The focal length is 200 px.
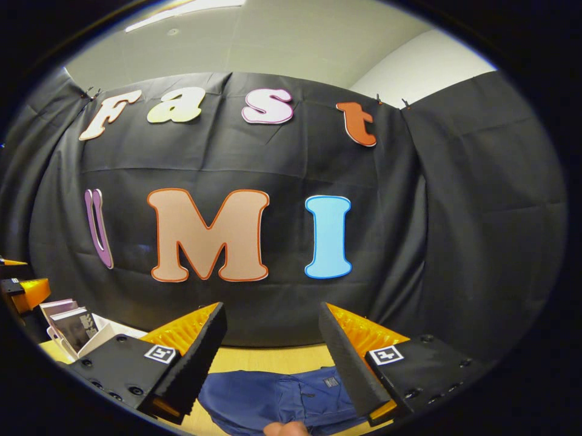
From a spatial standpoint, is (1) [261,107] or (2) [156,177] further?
(1) [261,107]

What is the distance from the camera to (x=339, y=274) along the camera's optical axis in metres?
0.545

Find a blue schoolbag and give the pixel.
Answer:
[279, 399]

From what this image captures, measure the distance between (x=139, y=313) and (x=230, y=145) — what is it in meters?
0.694

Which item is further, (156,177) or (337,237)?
(337,237)

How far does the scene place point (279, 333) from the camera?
19.78 inches

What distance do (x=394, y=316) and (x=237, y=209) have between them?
0.712 metres

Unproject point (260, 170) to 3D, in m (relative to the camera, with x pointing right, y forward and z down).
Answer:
(-0.083, 0.518, -0.150)

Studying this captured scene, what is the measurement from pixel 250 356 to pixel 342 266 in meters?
0.452

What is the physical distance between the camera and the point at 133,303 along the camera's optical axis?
16.25 inches

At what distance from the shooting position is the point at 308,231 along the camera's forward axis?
1.756 feet

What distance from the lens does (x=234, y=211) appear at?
475mm

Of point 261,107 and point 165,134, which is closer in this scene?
point 165,134

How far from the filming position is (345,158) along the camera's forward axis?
0.624m

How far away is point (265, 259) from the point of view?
49.8 cm

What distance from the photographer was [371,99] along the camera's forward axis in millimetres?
749

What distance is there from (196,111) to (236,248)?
0.493m

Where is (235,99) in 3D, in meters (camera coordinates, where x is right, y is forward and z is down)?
(-0.181, 0.530, -0.464)
